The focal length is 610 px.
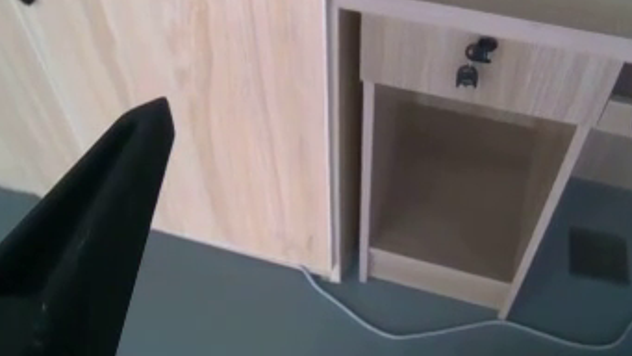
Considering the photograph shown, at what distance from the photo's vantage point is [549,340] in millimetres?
1101

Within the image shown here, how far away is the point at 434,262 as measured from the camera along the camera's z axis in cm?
107.7

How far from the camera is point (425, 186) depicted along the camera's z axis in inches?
45.70

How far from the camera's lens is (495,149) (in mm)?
1202

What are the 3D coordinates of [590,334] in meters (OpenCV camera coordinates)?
(0.499, 0.285, 1.104)

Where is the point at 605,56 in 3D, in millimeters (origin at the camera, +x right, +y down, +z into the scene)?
(310, -130, 633)

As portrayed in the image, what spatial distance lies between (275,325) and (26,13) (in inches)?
25.97

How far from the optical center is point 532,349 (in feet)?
3.59

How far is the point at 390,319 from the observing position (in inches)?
44.65

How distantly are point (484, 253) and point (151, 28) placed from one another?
0.68m

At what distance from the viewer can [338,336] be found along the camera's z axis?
3.671 feet

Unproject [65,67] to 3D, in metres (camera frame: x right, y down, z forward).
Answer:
(-0.362, -0.159, 0.887)

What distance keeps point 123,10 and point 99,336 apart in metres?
0.74

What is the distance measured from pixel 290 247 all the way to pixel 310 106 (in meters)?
0.35

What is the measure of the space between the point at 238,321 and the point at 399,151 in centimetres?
44.1

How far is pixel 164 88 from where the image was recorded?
851 mm

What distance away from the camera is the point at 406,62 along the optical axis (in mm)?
715

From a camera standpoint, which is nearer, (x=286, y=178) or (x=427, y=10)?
(x=427, y=10)

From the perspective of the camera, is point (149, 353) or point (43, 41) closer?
point (43, 41)

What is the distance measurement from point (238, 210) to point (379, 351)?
35.7 cm

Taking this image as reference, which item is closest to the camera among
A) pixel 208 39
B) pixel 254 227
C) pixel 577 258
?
pixel 208 39

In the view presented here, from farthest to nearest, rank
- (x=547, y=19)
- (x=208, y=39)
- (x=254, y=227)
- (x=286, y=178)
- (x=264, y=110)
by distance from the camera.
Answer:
(x=254, y=227), (x=286, y=178), (x=264, y=110), (x=208, y=39), (x=547, y=19)

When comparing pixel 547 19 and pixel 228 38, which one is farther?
pixel 228 38
